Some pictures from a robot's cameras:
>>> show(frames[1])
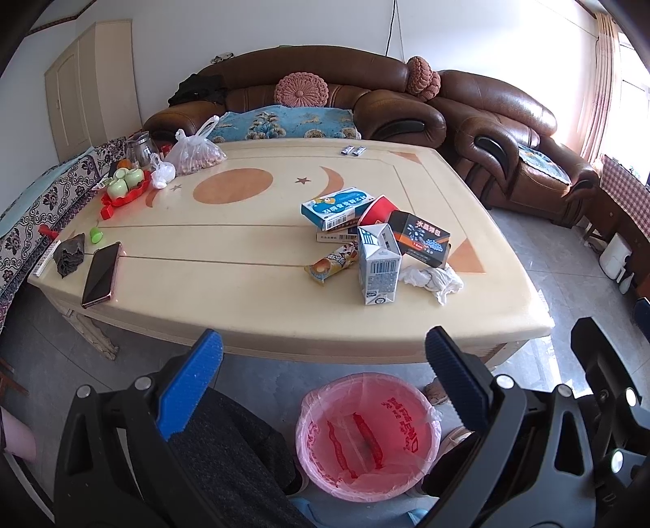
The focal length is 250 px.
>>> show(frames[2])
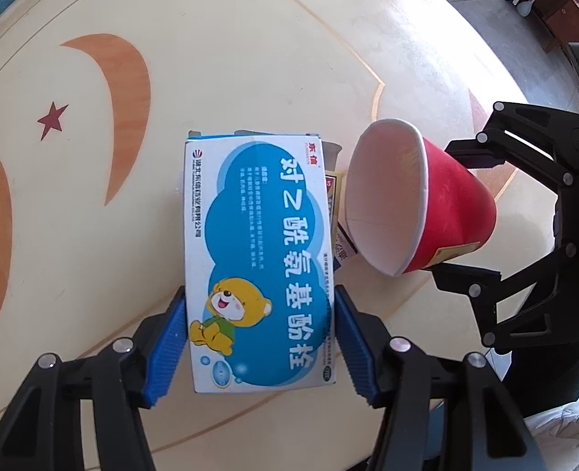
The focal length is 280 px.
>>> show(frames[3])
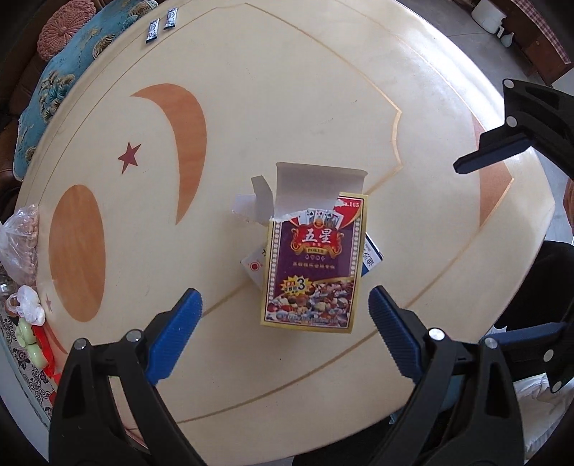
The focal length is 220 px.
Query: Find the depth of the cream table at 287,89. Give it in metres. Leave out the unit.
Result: 0.174
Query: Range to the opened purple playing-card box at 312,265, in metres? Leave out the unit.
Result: 0.126
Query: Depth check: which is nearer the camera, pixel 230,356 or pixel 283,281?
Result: pixel 283,281
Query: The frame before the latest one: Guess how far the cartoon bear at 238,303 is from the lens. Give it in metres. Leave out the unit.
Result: 0.102
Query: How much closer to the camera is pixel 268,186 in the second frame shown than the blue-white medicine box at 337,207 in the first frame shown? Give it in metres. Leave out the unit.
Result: 0.260
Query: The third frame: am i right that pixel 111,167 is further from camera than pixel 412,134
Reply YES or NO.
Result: YES
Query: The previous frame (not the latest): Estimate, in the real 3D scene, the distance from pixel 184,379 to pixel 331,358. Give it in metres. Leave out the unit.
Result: 0.117
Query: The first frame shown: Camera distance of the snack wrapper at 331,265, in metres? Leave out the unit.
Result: 0.341
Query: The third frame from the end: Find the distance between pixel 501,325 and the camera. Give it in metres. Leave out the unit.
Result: 0.290
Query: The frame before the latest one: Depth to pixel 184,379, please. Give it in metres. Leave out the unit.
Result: 0.165
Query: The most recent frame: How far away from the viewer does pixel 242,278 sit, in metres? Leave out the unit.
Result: 0.173
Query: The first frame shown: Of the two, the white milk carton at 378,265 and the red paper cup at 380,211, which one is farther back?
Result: red paper cup
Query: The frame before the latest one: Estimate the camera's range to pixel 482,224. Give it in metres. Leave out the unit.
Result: 0.132
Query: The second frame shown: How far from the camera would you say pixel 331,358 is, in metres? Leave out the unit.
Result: 0.106
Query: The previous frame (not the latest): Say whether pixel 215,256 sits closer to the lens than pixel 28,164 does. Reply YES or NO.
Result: YES
